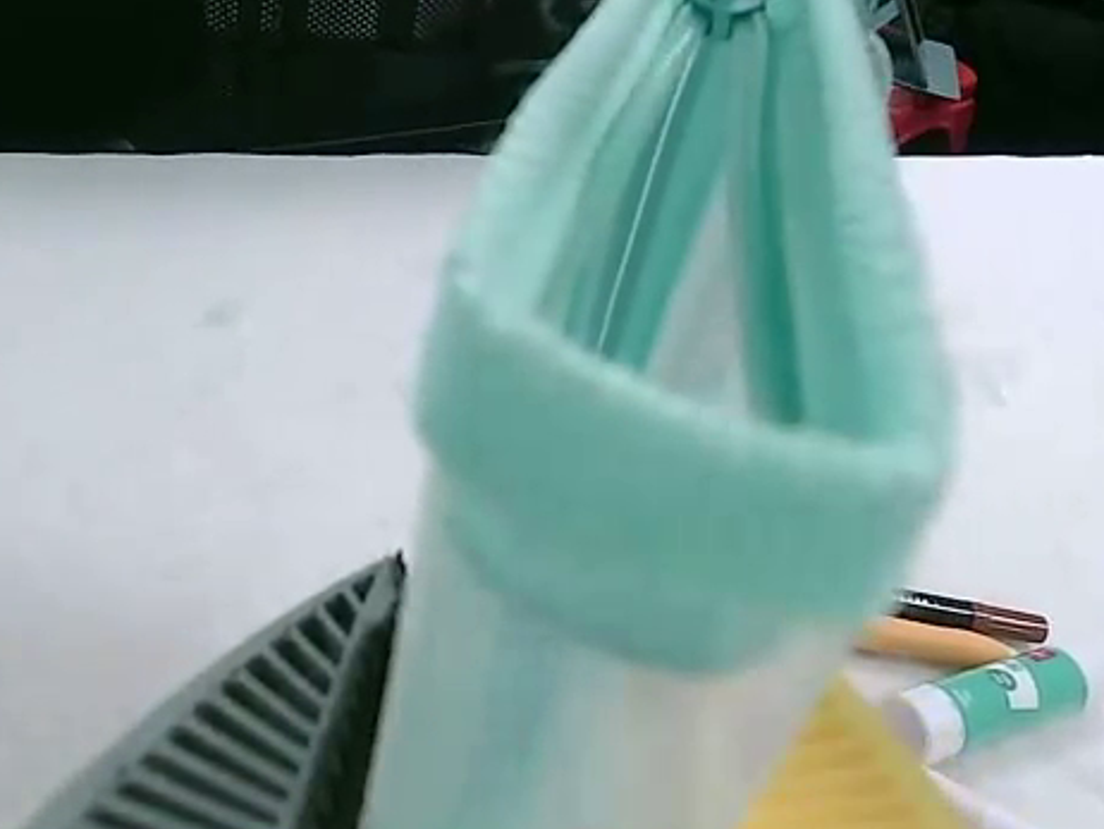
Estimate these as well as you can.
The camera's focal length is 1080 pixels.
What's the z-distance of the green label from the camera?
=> 0.316 meters.
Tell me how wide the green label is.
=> 0.019 meters.
